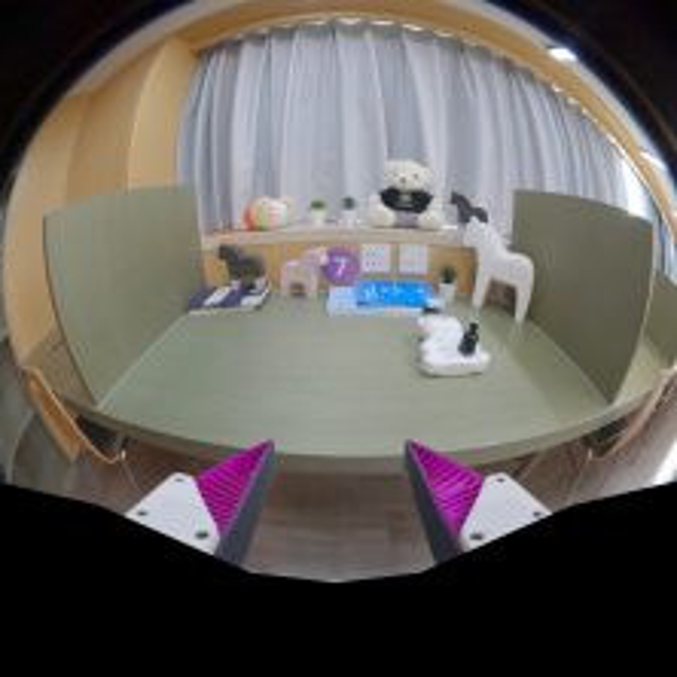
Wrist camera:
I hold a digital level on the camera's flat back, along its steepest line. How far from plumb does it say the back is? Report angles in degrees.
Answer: 30°.
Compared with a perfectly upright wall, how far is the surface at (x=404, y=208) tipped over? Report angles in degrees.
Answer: 10°.
